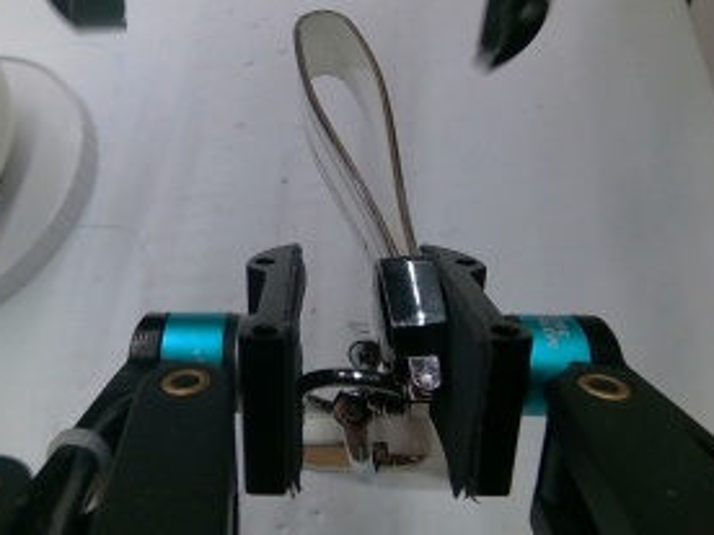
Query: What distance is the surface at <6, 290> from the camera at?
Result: 10.2 in.
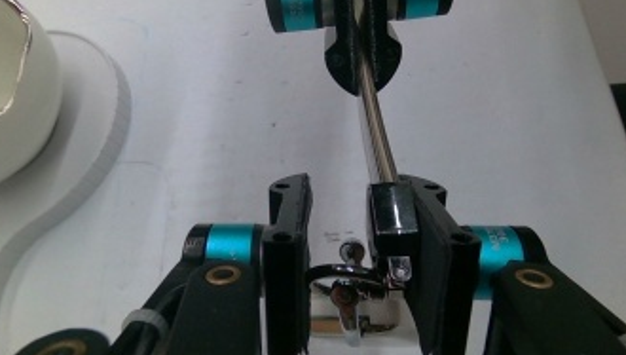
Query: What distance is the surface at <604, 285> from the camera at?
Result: 7.8 in.
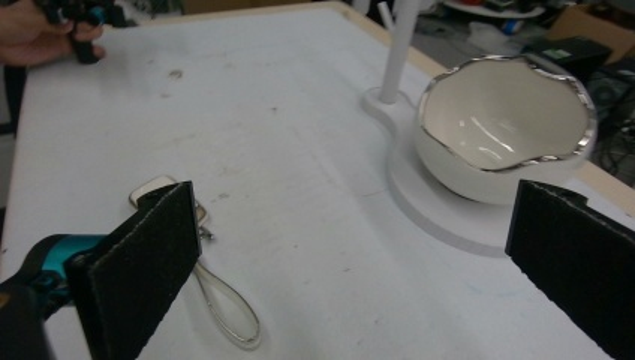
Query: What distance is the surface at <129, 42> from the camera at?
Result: 19.5 in.
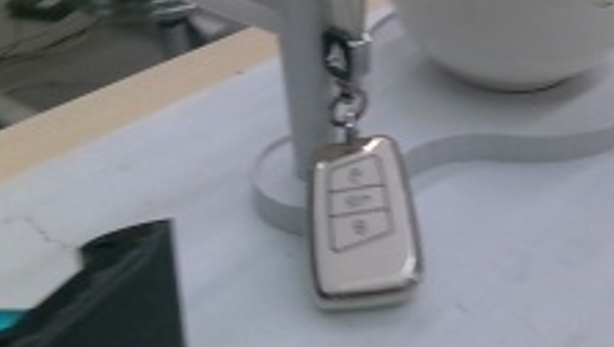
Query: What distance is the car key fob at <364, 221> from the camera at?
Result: 9.0 in.
